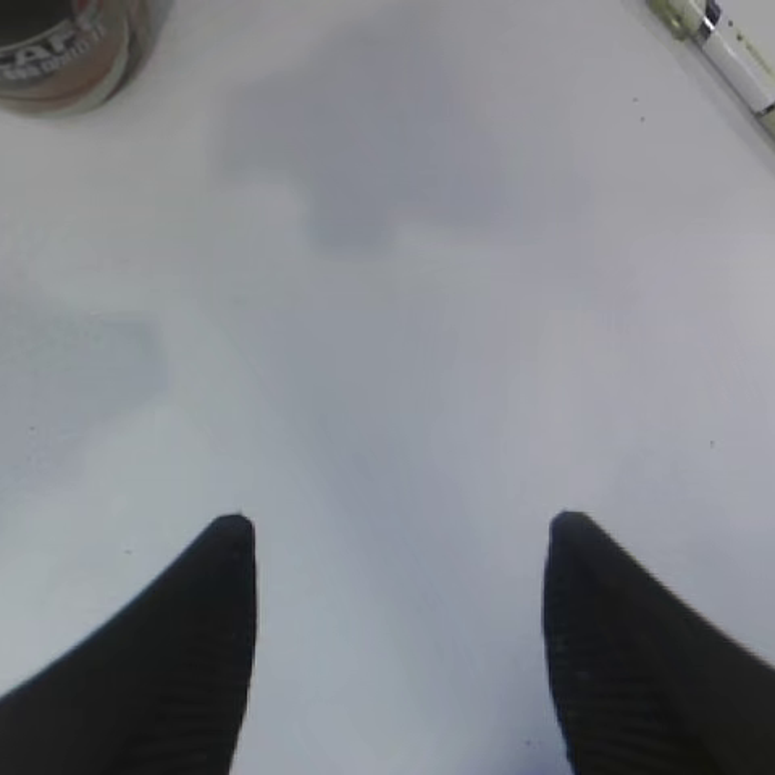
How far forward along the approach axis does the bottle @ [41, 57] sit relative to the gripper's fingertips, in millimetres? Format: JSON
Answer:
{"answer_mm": 97}
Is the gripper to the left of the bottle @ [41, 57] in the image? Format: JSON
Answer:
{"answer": false}
